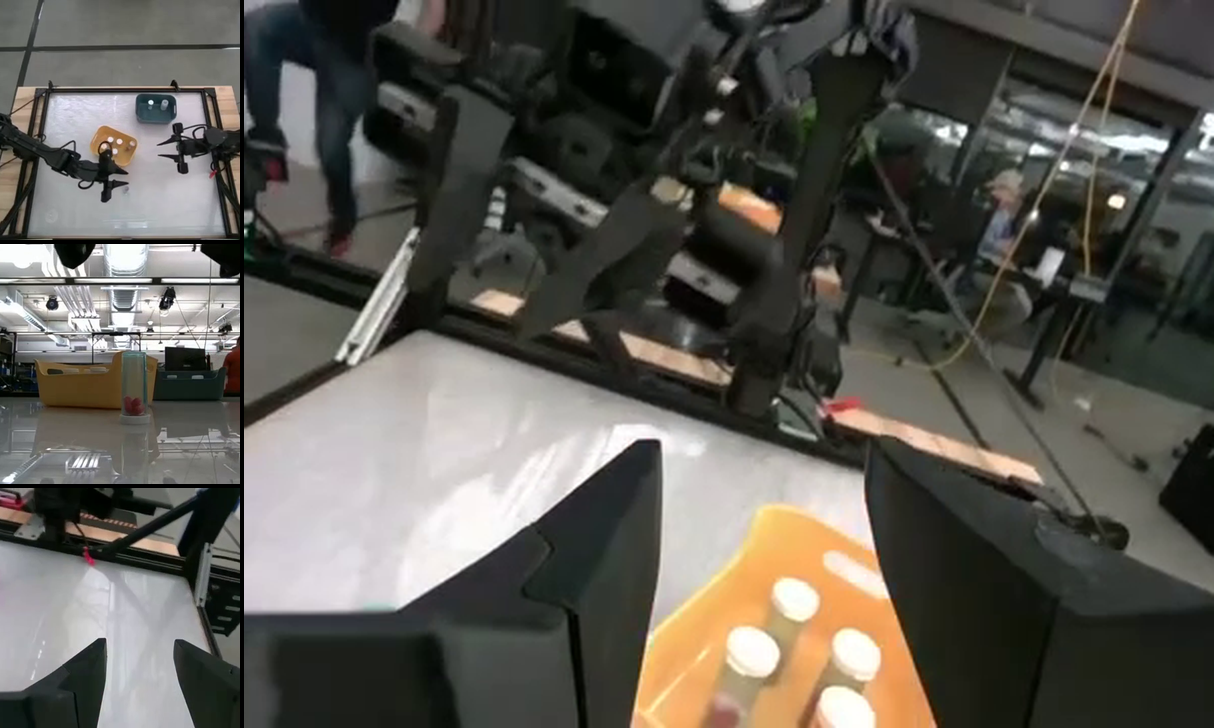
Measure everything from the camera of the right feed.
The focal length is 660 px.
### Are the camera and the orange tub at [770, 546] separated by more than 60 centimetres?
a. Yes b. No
b

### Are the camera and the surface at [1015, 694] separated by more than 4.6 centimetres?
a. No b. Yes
b

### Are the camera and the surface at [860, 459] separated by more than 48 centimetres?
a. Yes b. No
a

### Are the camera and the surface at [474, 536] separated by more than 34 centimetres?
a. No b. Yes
b

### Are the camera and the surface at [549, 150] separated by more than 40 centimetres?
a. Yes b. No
b

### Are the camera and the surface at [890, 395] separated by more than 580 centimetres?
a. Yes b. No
b

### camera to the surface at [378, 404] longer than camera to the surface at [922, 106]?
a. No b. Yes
a

